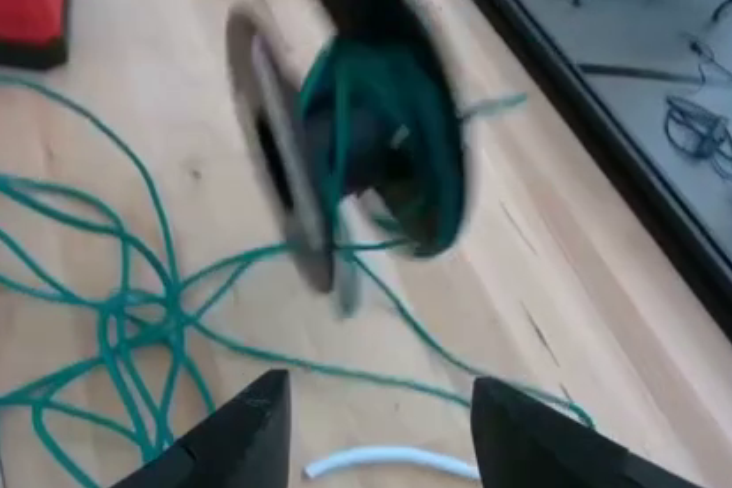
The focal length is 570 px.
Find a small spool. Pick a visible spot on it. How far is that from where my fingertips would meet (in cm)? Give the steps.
Where the fingertips would meet: at (387, 397), depth ~ 10.9 cm
Small spool: at (393, 179), depth ~ 13.4 cm
Ahead = object depth - fingertip depth = 13.4 - 10.9 = 2.5 cm
Right of the fingertips ~ 0.4 cm
Down from the fingertips ~ -4.7 cm
Total distance = sqrt(ahead**2 + right**2 + down**2) = sqrt(2.5**2 + 0.4**2 + (-4.7)**2) = 5.3 cm
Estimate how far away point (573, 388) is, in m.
0.248
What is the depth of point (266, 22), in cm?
32.8
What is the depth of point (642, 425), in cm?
24.9
